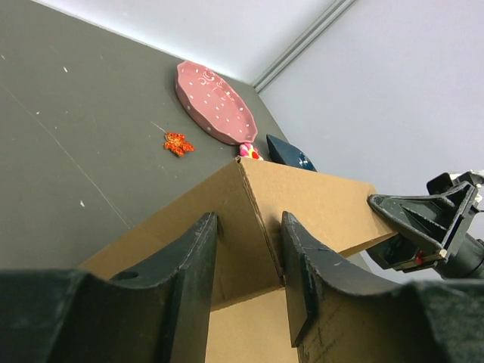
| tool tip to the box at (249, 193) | 0.7 inches |
